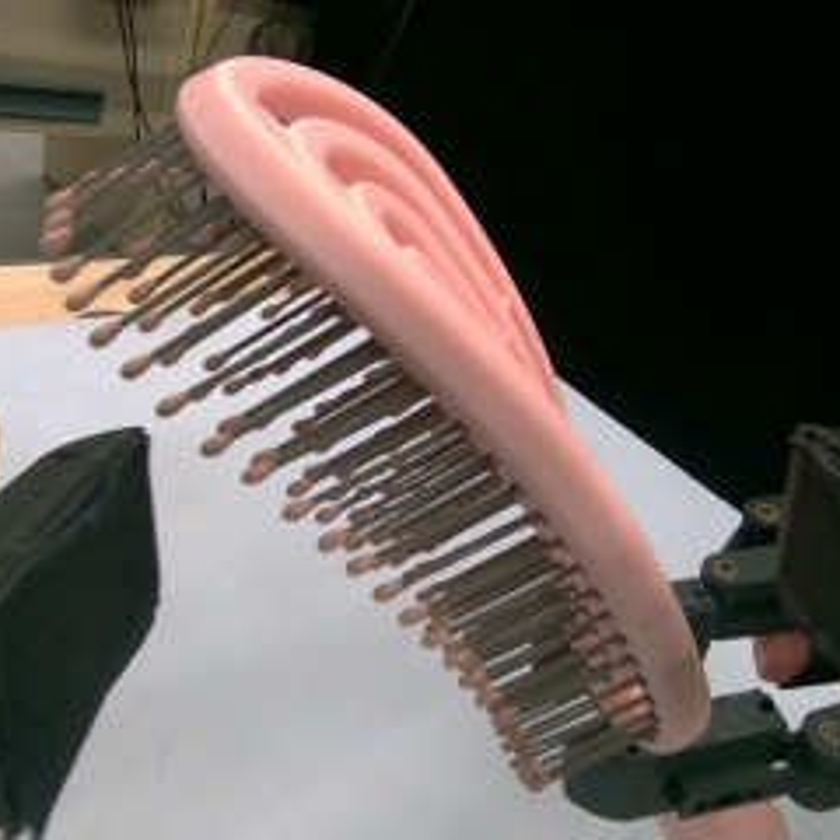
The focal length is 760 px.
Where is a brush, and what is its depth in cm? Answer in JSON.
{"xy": [278, 225], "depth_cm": 6.5}
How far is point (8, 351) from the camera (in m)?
0.373
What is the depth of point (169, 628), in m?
0.273
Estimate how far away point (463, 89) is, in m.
1.475
